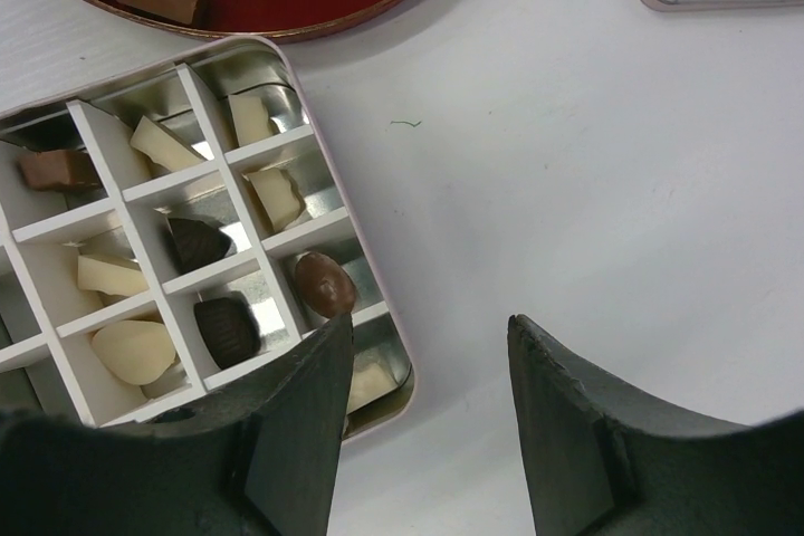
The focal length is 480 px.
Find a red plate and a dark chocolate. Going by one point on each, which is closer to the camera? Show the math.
Red plate: at (287, 21), depth ≈ 25.6 cm
Dark chocolate: at (225, 318), depth ≈ 22.6 cm
Comparison: 22.6 < 25.6
Answer: dark chocolate
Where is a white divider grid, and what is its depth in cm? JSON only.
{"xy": [37, 223], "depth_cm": 19.7}
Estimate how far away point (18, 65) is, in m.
0.245
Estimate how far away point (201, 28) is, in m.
0.250
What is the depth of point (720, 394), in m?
0.287
